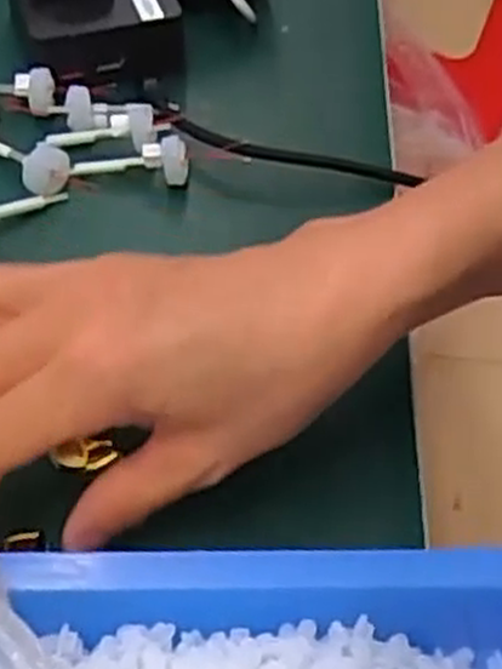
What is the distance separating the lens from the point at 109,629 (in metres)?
0.28

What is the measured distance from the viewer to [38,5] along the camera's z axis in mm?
431

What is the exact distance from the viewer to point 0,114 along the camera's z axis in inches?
16.55

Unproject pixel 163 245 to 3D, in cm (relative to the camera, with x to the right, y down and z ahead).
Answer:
(-3.8, -4.0, 41.9)

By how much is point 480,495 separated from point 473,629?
0.94 m

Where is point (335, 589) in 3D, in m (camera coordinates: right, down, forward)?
(0.024, 0.073, 0.279)

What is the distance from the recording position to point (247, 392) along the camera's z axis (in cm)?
27.2

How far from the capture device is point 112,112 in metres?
0.42

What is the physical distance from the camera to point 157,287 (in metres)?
0.28

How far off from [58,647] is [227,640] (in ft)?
0.16

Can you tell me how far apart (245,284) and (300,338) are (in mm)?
25

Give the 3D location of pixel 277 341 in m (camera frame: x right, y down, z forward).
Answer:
(0.008, 0.002, 0.273)

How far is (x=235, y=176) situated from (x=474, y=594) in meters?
0.21

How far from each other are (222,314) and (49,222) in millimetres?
159

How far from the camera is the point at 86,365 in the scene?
0.26 metres

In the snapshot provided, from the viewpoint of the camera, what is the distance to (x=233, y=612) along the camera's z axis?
0.920 ft

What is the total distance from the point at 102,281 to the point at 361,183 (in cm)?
16.7

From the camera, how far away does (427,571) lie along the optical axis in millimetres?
281
